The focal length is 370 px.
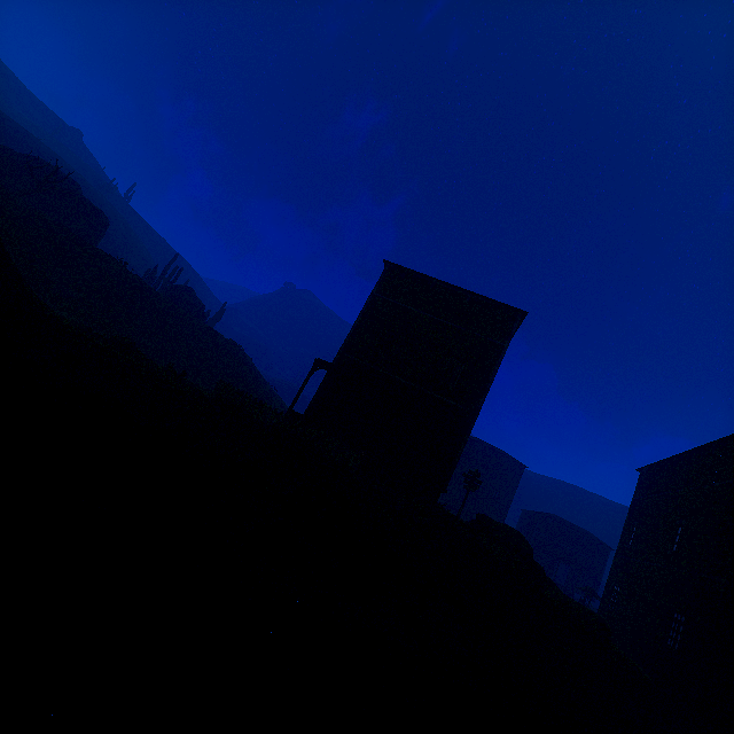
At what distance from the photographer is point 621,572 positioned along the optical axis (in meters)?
22.5

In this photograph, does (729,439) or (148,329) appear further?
(148,329)

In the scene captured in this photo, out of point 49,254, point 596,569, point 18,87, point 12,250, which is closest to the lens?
point 12,250

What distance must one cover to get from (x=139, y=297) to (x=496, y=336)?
2588cm

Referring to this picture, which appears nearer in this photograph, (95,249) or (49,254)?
(49,254)

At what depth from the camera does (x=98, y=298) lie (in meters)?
24.0

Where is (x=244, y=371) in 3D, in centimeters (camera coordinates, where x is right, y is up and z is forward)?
(-1181, -39, 3550)

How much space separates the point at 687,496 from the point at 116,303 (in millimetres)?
35443

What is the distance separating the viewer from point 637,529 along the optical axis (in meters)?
22.7

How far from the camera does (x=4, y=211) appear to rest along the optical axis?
21297 mm

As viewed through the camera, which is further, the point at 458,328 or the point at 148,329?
the point at 148,329

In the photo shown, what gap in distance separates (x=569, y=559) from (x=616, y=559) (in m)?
20.0

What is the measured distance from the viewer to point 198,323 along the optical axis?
3525cm

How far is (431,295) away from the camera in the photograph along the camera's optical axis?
2069 centimetres

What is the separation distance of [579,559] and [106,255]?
55.3 metres

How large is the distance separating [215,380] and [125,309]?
27.1ft

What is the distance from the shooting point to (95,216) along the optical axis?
33.7 m

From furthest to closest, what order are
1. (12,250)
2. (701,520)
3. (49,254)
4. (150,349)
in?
1. (150,349)
2. (49,254)
3. (12,250)
4. (701,520)

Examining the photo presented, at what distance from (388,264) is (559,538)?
39.8 m

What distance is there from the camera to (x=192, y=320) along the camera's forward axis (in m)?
34.5

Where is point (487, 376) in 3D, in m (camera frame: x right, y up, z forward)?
(6.21, -0.50, 18.83)

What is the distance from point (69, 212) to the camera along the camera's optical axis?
31.8 meters

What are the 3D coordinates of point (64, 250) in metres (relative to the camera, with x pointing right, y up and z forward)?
(-19.69, 7.58, 23.91)
